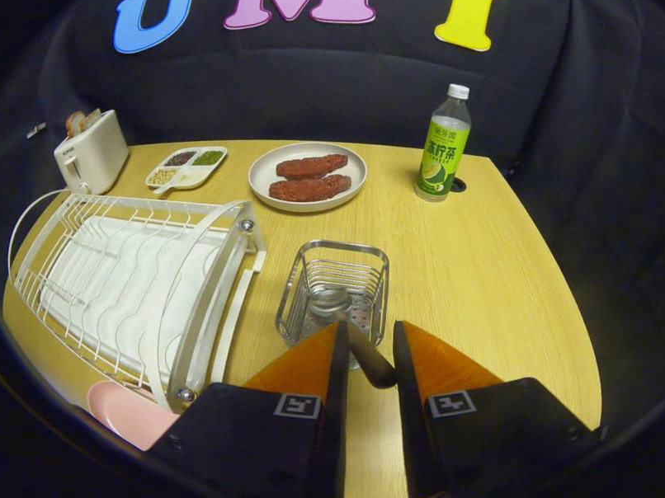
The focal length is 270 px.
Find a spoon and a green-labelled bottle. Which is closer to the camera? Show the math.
Spoon: at (330, 301), depth ~ 22.3 cm
Green-labelled bottle: at (444, 146), depth ~ 35.7 cm
Depths: 22.3 < 35.7
Answer: spoon
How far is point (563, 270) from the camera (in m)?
0.671
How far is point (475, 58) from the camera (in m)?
0.529
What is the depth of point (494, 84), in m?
0.588
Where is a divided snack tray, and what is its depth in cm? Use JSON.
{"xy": [186, 166], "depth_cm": 41.5}
